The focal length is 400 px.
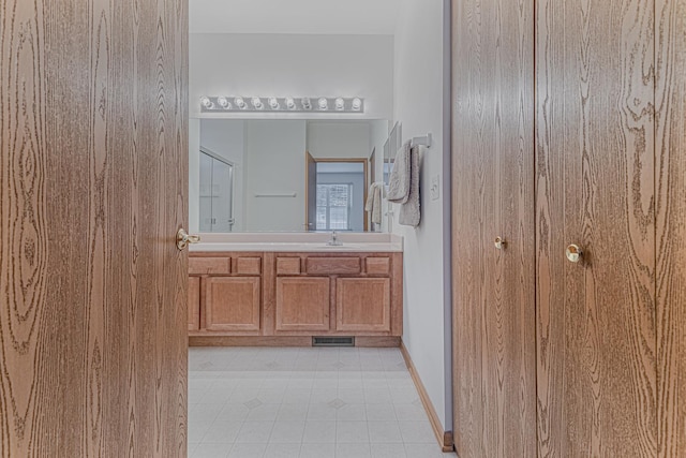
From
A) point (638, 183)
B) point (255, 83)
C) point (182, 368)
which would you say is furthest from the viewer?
point (255, 83)

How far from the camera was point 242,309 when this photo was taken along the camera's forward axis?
2.95 meters

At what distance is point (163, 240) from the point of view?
3.58 ft

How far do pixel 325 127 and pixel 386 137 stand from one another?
21.5 inches

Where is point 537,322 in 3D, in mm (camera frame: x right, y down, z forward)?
(453, 217, 921)

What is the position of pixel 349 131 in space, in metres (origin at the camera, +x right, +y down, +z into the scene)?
(0.06, -0.86, 3.49)

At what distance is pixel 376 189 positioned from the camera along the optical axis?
11.2 feet

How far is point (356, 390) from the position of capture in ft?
7.29

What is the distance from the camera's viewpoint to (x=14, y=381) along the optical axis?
584 millimetres

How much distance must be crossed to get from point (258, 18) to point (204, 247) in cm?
188

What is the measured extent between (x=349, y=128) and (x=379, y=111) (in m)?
0.31

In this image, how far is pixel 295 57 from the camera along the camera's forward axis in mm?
3461

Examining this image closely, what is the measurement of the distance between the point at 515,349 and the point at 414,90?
1776 millimetres

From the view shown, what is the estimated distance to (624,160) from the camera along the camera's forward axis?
24.9 inches

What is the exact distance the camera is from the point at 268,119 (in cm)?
348

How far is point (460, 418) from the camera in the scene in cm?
152

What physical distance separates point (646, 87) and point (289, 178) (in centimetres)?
301

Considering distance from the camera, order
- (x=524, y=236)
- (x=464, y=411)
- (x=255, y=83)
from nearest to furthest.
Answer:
1. (x=524, y=236)
2. (x=464, y=411)
3. (x=255, y=83)

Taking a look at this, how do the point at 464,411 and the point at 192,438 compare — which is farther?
the point at 192,438

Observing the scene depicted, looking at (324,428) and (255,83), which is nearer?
(324,428)

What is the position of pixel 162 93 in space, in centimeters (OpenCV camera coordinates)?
(-49, -37, 108)

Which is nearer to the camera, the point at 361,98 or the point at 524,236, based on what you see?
the point at 524,236

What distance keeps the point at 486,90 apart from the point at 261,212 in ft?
8.23
